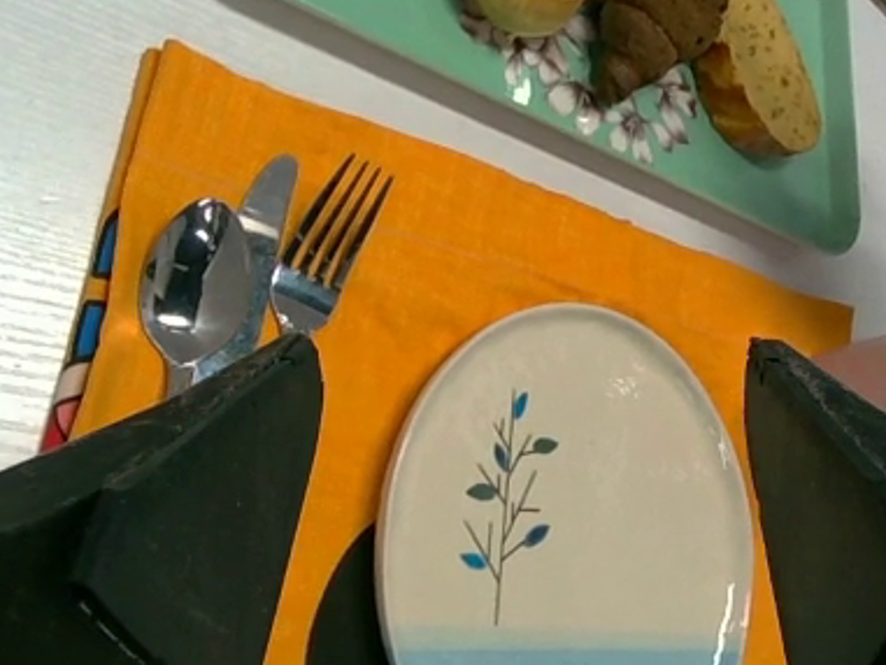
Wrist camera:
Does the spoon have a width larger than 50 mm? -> No.
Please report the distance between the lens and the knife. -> 334 mm.
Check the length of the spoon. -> 53 mm.
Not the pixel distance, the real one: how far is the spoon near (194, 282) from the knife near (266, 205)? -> 46 mm.
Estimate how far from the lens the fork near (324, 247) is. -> 341 mm.
